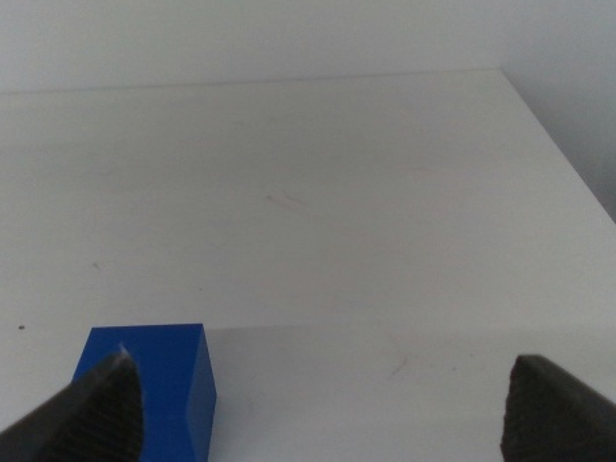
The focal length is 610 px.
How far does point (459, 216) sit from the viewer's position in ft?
1.407

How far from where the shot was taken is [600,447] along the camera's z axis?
0.282 feet

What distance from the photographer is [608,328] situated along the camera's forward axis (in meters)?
0.341

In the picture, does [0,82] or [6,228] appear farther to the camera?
[0,82]

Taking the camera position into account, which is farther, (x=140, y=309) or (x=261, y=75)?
(x=261, y=75)

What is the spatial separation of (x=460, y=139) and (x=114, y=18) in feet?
1.140

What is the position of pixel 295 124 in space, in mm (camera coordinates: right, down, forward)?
(-11, -96, 546)

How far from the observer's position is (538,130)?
52.4 centimetres

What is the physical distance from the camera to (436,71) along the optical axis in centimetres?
62.6

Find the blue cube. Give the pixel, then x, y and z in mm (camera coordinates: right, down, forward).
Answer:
(165, 395), at (-58, 67, 247)

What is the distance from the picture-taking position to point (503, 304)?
1.181 feet

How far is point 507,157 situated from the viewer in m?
0.488

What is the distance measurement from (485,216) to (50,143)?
0.373 m

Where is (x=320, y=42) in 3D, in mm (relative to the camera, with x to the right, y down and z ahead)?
(12, -188, 606)

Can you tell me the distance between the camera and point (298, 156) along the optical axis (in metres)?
0.501

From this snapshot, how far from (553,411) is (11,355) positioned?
0.321 m

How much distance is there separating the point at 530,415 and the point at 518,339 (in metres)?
0.245
